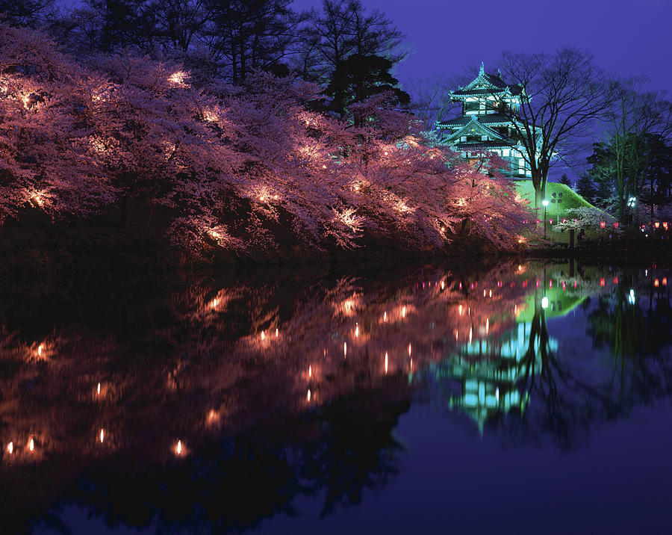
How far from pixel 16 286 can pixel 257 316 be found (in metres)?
7.90

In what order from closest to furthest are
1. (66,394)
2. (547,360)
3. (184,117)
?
1. (66,394)
2. (547,360)
3. (184,117)

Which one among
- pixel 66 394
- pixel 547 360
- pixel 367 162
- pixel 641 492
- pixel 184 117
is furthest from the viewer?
pixel 367 162

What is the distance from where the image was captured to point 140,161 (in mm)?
21672

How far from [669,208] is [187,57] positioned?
5530cm

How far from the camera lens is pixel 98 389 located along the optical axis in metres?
5.27

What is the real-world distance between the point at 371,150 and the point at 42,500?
31.1 m

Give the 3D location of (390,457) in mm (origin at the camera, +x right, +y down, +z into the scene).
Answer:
(321, 1127, 3723)

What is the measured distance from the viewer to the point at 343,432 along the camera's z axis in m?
4.16

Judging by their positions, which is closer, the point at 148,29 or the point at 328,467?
the point at 328,467

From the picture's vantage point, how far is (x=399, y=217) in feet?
103

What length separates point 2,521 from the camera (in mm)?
2877

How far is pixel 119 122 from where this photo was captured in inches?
814

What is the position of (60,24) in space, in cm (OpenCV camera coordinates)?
(-1673, -1478, 3819)

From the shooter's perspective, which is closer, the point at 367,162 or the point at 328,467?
the point at 328,467

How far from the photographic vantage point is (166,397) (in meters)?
5.00

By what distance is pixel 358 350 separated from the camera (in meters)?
7.09

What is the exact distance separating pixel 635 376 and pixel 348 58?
3268 centimetres

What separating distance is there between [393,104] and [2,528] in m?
36.1

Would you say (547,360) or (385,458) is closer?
(385,458)

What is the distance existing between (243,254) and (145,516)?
22.1 metres

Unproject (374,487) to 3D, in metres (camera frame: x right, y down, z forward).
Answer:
(0.20, 1.17, 3.33)

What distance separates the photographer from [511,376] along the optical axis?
5898 mm
